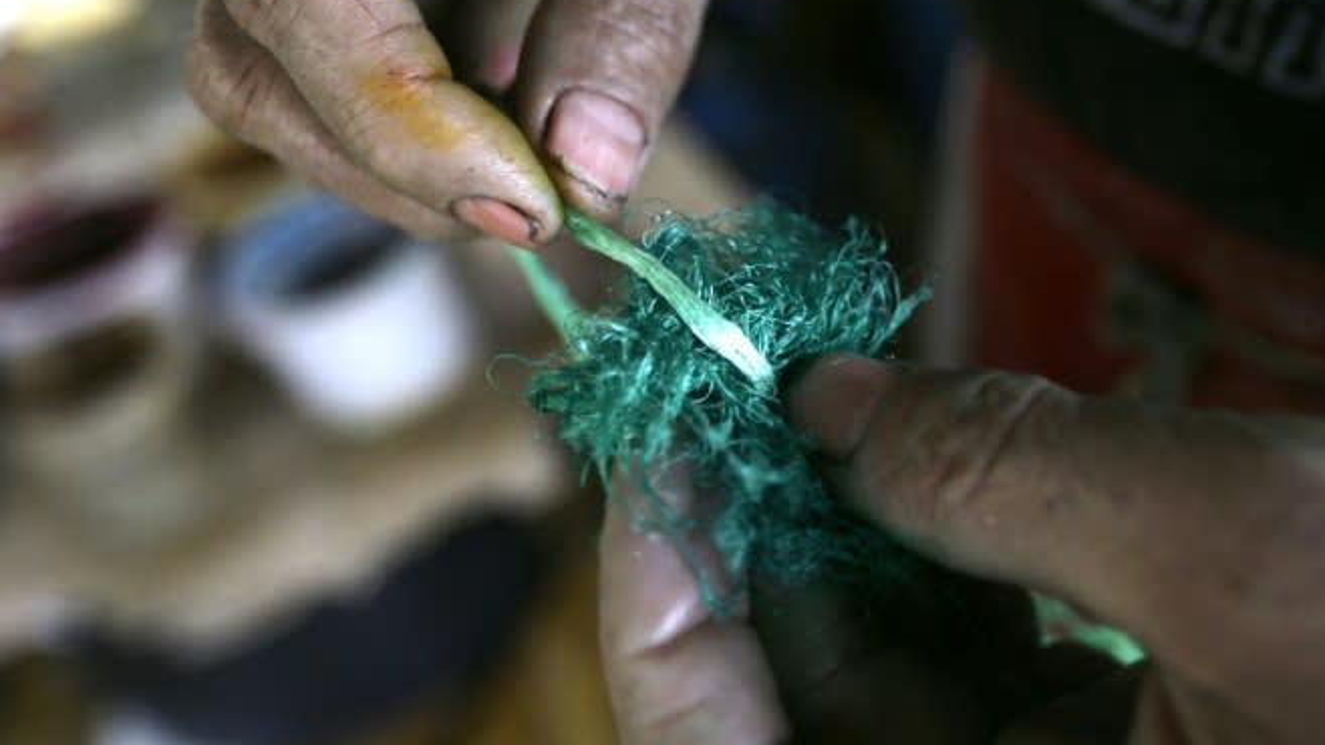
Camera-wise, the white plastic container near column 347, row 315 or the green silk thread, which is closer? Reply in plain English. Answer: Should be the green silk thread.
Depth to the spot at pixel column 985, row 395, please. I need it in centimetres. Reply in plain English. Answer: Roughly 18.6cm from the viewpoint.
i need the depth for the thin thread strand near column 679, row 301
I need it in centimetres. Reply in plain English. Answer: It's about 19.5cm away.
